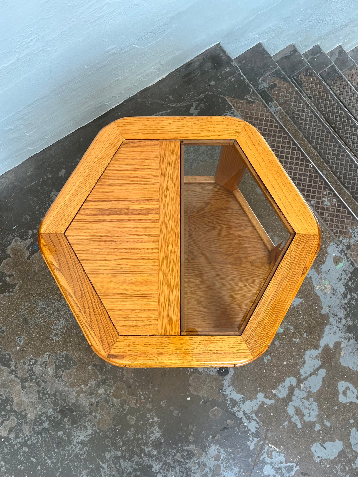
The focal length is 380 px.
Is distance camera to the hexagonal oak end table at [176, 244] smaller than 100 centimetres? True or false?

true

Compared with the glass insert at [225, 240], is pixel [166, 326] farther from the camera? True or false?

false

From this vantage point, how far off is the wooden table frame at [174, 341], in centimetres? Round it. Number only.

83

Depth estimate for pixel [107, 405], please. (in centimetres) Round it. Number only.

122

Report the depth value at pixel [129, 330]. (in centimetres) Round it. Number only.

83

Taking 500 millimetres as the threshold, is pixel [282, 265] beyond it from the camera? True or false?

true

